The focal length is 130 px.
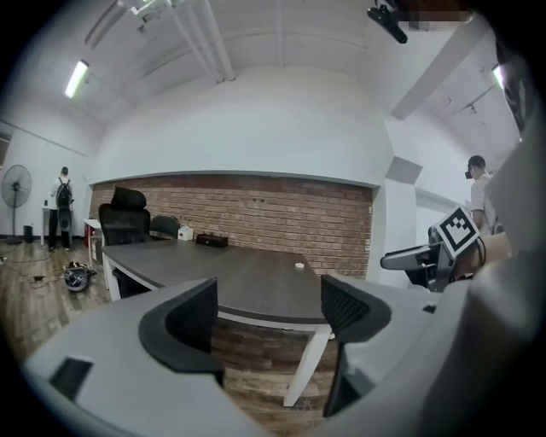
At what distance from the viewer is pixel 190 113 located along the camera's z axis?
1.158m

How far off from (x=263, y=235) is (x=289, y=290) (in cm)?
72.1

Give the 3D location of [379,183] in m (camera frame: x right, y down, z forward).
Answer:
(0.980, -0.307, 0.959)

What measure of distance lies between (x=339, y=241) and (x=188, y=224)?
58.76 inches

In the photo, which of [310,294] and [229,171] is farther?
[229,171]

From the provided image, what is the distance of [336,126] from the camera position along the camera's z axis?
1018 millimetres

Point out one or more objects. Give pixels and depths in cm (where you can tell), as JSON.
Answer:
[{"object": "person", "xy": [60, 218]}, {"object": "dark box", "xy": [212, 241], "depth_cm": 100.7}]

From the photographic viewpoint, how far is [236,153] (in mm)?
1065

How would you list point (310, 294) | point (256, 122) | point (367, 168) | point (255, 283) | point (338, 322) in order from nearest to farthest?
1. point (338, 322)
2. point (310, 294)
3. point (255, 283)
4. point (367, 168)
5. point (256, 122)

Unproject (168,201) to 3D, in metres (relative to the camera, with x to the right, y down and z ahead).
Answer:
(-1.185, -0.188, 1.231)

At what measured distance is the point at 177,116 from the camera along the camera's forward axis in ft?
3.850

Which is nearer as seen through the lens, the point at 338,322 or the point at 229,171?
the point at 338,322

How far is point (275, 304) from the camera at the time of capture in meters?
0.346

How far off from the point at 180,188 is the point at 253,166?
2.909 feet

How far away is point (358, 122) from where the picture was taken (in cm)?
100.2

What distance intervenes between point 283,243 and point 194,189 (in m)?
1.072

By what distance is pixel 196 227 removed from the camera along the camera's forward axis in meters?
1.182

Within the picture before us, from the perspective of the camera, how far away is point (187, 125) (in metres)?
1.143
